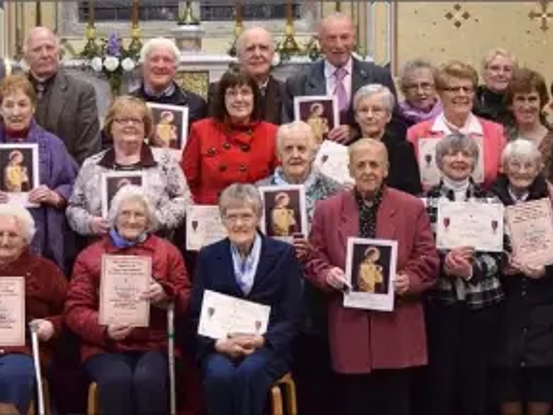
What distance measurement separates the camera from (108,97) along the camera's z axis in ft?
37.3

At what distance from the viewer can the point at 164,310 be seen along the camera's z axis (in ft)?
24.4

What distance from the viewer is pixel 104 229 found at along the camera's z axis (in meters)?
7.54

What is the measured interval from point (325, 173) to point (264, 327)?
0.92 m

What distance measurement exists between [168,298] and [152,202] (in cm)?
49

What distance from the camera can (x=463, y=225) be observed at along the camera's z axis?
7590mm

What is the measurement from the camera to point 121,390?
7.18 meters

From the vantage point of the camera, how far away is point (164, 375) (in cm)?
728

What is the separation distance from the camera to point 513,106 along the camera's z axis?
8.30 metres

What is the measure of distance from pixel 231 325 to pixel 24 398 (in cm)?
96

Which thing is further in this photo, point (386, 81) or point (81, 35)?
point (81, 35)

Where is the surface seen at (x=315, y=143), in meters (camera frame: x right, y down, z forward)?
(0.18, -0.30, 7.81)

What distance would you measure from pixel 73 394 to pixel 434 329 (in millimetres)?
1699

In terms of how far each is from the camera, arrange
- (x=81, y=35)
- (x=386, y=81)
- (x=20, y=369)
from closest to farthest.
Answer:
(x=20, y=369) < (x=386, y=81) < (x=81, y=35)

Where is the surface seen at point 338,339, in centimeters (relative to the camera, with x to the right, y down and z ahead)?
(28, 59, 744)

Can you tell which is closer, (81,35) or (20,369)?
(20,369)

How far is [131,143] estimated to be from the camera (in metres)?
7.67

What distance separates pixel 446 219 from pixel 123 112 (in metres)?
1.55

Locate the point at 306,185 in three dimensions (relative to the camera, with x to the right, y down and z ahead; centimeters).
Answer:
(14, -10, 771)

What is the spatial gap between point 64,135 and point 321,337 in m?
1.74

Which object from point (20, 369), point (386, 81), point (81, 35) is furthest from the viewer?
point (81, 35)

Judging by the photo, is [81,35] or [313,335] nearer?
[313,335]

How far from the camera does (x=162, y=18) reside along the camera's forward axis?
43.1ft
